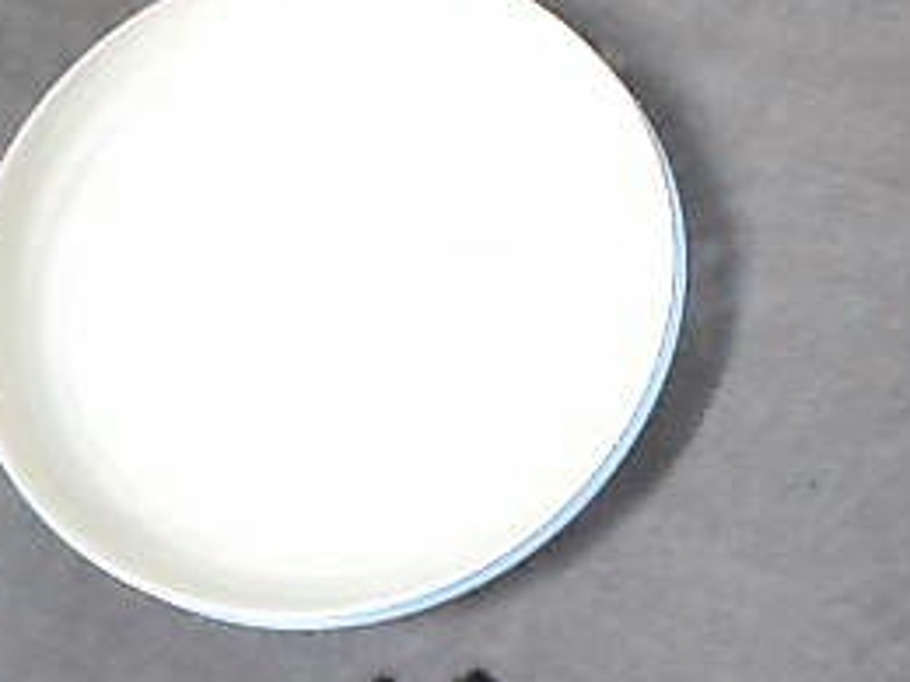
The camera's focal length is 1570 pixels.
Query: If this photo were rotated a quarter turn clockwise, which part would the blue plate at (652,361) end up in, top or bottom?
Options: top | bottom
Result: bottom
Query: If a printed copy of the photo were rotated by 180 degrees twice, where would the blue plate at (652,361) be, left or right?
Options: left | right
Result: right
